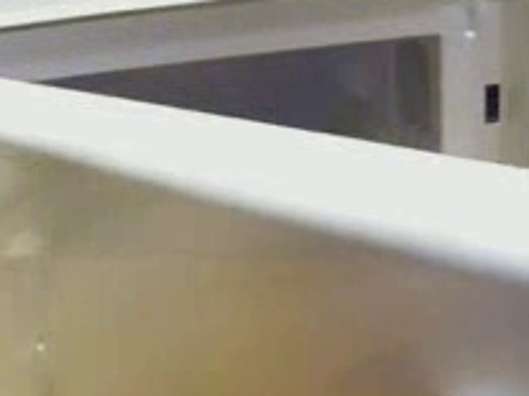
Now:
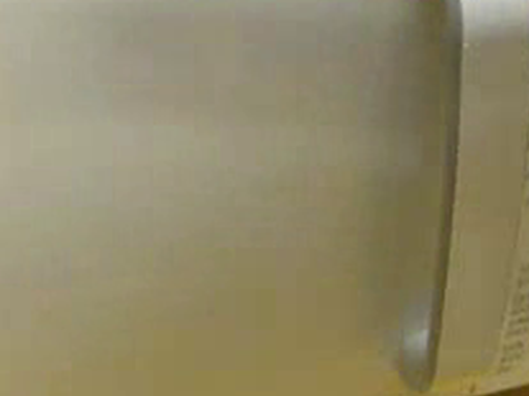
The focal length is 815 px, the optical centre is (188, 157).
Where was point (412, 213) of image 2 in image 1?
hidden
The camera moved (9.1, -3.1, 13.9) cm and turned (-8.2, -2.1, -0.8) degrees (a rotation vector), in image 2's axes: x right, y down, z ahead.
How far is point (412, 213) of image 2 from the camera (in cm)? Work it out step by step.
Same point in image 1: hidden, so can't triangulate
Depth ≈ 23.3 cm
